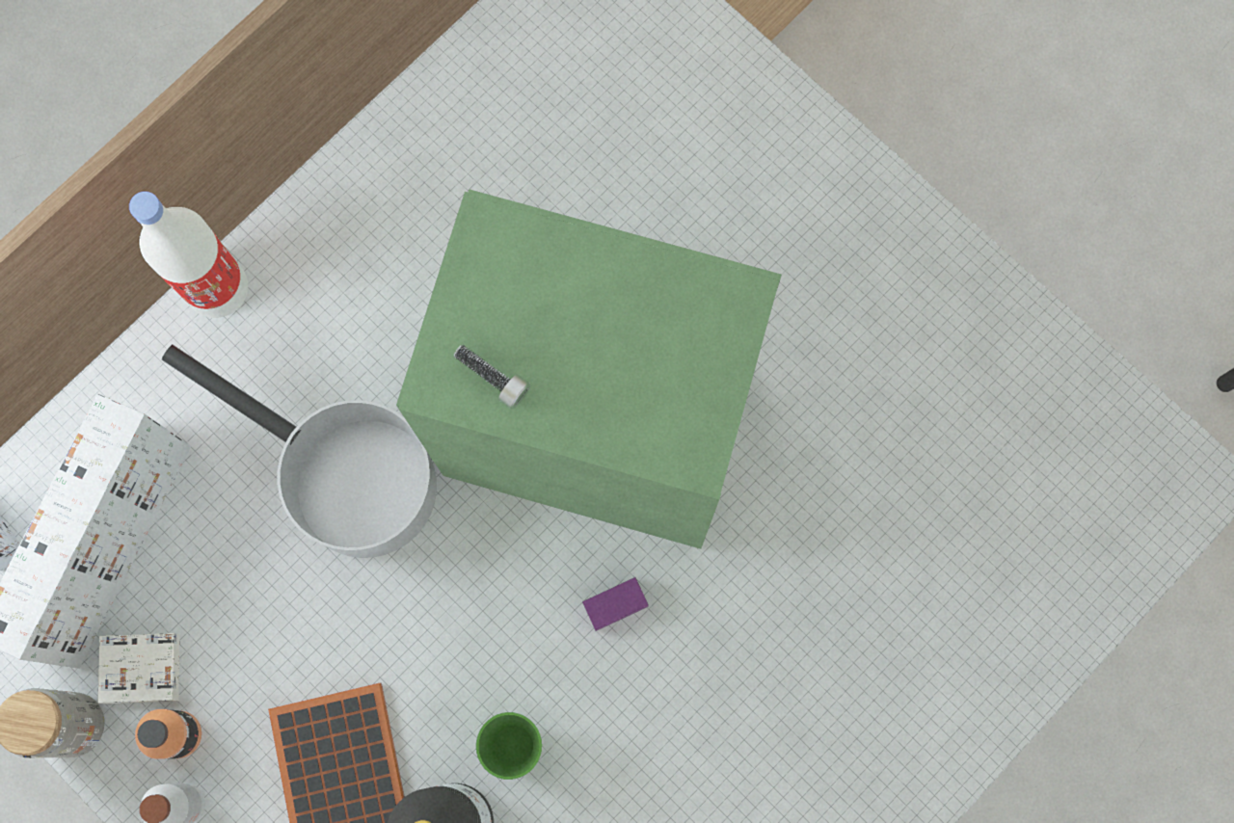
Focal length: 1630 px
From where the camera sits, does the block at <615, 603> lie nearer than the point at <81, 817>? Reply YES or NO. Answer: YES
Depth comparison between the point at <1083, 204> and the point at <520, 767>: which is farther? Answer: point at <1083, 204>
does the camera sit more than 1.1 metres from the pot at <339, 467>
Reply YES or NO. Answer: YES
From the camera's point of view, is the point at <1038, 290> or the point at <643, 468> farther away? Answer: point at <1038, 290>
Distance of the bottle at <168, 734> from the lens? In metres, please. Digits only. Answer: 1.8
